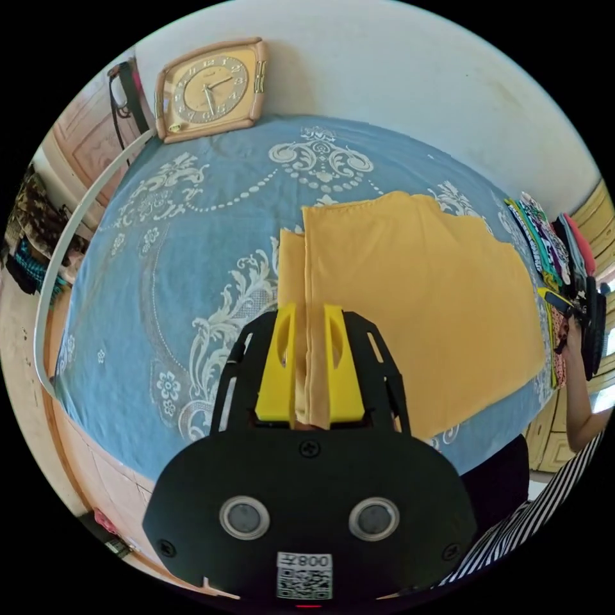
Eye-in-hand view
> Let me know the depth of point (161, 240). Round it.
24 cm, roughly.
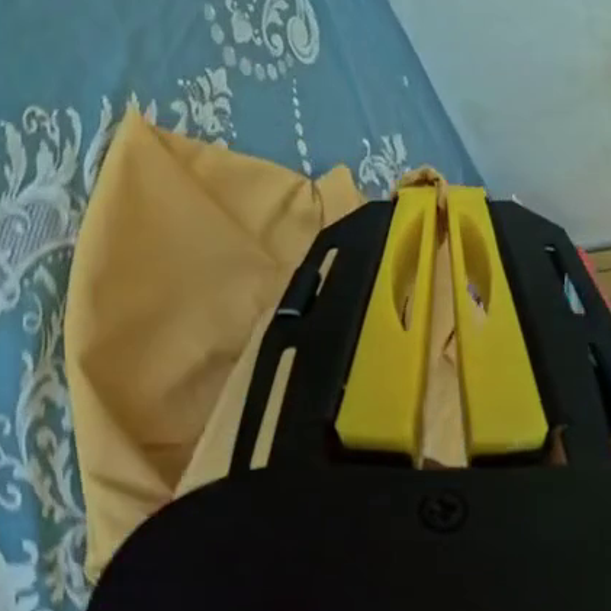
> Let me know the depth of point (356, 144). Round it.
55 cm, roughly.
